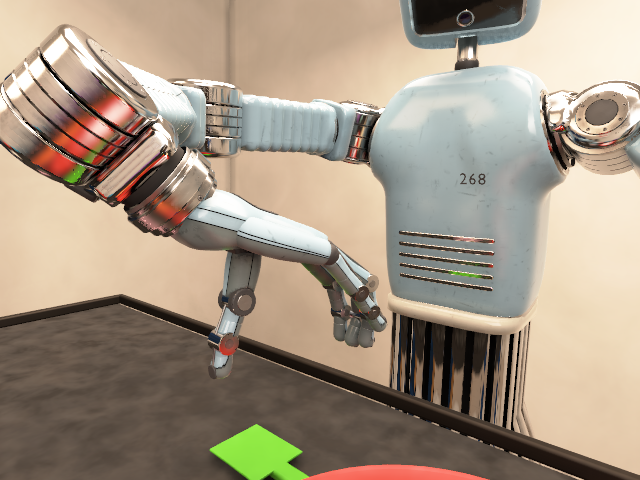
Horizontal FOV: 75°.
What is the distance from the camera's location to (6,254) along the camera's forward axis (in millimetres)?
1668

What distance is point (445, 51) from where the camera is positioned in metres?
1.663

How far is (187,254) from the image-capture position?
2333 mm

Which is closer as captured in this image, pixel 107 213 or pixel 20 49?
pixel 20 49

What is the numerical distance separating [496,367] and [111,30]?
6.866 ft

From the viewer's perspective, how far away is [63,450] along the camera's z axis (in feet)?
1.534

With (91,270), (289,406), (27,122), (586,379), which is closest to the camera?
(27,122)

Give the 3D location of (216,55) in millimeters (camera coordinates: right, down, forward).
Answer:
(-582, -1037, 2356)

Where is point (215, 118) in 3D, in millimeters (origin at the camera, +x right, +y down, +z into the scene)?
(-122, -142, 489)

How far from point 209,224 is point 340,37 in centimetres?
193.6

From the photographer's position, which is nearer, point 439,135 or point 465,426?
point 465,426

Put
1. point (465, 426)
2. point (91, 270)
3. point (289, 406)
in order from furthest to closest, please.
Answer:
point (91, 270) > point (289, 406) > point (465, 426)

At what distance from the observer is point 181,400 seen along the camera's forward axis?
1.904 ft

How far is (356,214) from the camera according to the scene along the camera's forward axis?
1.988 metres

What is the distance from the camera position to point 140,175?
0.256m

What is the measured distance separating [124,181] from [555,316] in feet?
5.277

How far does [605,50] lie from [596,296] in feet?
2.641

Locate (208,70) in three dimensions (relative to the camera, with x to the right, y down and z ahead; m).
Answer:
(-0.618, -0.940, 2.324)

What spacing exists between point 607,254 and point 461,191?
109.4cm

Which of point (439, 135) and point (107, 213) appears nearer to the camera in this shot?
point (439, 135)

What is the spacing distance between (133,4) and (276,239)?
217.5 cm

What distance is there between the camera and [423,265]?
668mm

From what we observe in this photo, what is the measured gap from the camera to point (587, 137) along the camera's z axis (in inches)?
20.05
